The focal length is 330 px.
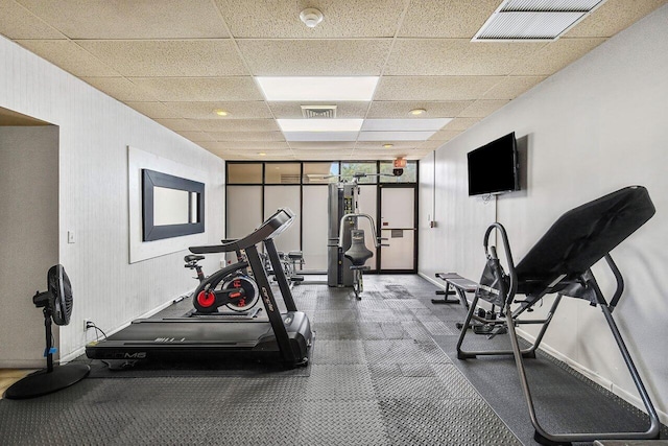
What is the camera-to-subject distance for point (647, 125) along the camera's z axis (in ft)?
7.09

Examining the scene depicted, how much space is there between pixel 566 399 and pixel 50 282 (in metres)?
3.87

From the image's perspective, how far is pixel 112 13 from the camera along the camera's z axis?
6.77 feet

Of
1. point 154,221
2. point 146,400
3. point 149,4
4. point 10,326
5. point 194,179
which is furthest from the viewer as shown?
point 194,179

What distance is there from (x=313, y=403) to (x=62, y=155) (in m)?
2.94

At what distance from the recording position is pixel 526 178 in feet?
11.3

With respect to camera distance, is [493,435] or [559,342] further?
[559,342]

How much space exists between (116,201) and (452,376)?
3770mm

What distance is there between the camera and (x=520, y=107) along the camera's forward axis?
11.6 ft

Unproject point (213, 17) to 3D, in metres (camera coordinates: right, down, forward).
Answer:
(-0.77, -1.31, 2.12)

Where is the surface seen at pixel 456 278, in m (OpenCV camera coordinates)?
(1.70, 0.77, 4.61)

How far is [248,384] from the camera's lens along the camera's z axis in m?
2.63

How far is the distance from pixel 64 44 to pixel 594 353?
15.3 feet

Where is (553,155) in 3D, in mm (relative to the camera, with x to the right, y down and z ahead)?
(2006, -619, 3043)

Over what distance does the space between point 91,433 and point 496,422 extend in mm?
2550

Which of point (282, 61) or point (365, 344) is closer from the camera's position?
point (282, 61)

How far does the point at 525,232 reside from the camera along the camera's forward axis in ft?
11.3

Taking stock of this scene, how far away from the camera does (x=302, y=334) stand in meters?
3.02

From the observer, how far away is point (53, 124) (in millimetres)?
2818

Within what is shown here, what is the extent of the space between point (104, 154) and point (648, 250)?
184 inches

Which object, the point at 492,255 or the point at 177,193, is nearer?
the point at 492,255

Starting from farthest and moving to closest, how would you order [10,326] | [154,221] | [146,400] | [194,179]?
[194,179], [154,221], [10,326], [146,400]

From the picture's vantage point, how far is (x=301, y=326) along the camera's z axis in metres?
3.19
